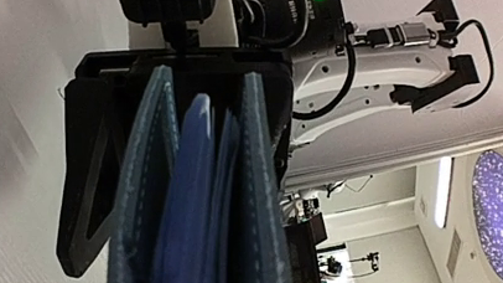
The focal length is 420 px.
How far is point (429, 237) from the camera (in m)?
5.218
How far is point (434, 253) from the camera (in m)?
5.083
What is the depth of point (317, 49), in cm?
25.0
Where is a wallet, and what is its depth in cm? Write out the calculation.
Position in the image: (198, 282)
Endpoints: (109, 258), (288, 258)
Apparent size = 288 − 109 = 179 px
Physical size ≈ 2.3 cm
Distance = focal length × physical size ÷ apparent size = 420 × 2.3 ÷ 179 = 5.4 cm
